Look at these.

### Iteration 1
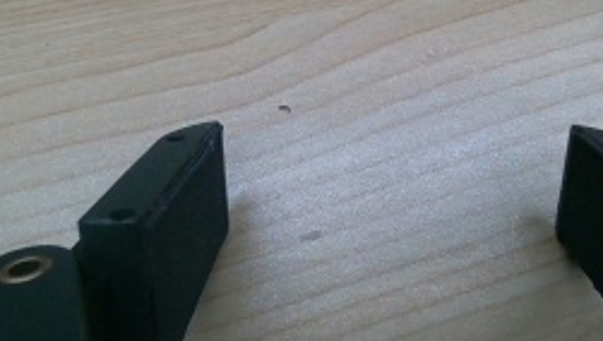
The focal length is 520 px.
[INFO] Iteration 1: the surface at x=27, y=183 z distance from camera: 0.114 metres

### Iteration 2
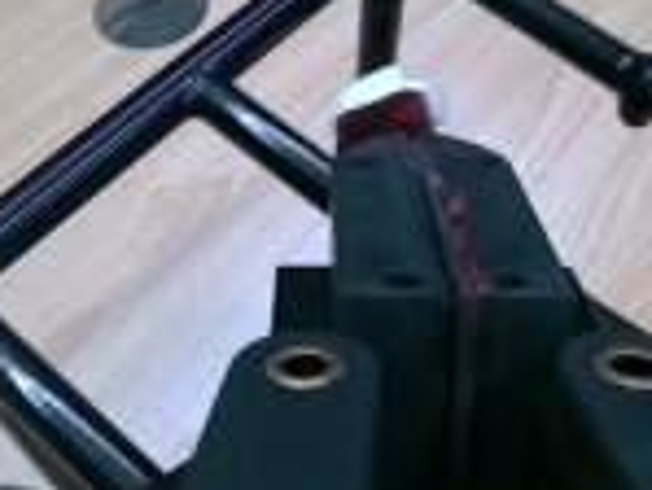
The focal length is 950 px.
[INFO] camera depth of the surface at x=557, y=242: 0.337 metres

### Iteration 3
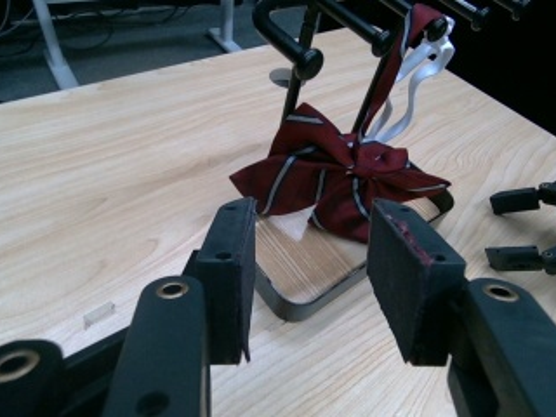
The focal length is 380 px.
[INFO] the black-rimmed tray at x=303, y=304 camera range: 0.255 metres
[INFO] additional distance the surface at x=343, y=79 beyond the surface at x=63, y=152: 0.163 metres
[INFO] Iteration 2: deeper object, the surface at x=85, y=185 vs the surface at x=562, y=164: the surface at x=562, y=164
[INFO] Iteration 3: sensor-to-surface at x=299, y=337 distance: 0.270 metres
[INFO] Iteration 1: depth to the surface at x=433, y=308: 0.098 metres
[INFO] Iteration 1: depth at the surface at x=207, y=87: 0.122 metres
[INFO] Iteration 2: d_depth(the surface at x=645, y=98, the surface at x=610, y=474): 0.068 metres
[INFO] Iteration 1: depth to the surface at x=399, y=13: 0.128 metres
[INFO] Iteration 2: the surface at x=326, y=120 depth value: 0.367 metres
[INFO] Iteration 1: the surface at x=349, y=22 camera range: 0.128 metres
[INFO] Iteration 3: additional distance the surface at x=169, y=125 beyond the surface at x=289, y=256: 0.096 metres
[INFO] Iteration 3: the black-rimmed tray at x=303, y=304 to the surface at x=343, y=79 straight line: 0.364 metres
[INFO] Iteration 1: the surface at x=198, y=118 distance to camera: 0.118 metres
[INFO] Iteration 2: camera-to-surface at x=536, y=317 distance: 0.082 metres
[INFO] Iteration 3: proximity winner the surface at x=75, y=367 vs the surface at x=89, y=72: the surface at x=75, y=367
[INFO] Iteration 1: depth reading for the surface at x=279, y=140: 0.115 metres
